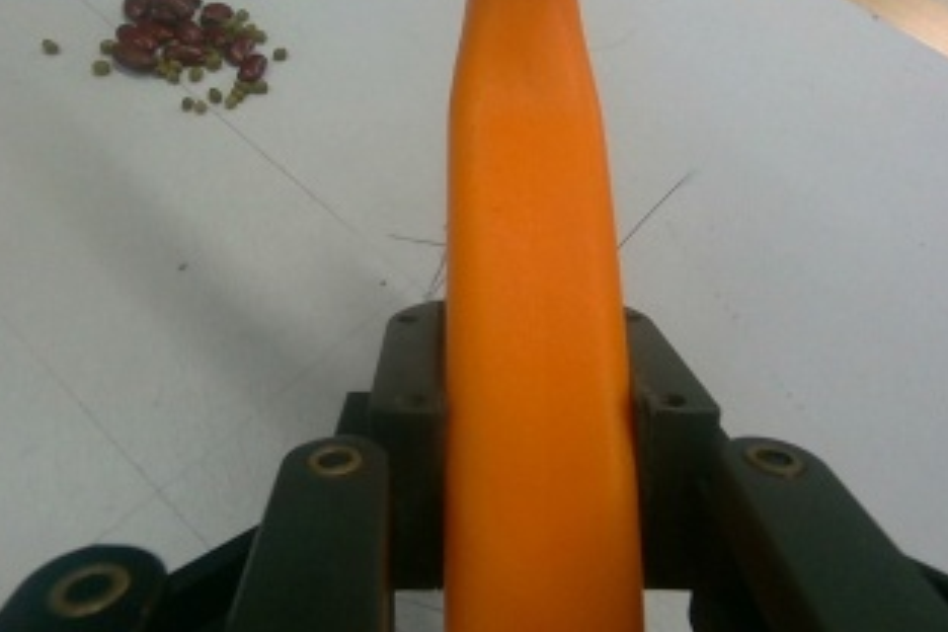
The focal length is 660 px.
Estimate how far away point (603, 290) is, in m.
0.087
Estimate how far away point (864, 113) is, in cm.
29.0
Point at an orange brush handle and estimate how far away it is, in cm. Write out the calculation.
Position in the image: (530, 259)
Opposite edges: (444, 320), (623, 318)
Apparent span = √((623 − 444)² + (320 − 318)²) = 179 px
Physical span ≈ 2.3 cm
Distance from the camera = focal length × physical span ÷ apparent span = 660 × 2.3 ÷ 179 = 8.5 cm
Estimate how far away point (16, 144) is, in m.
0.207
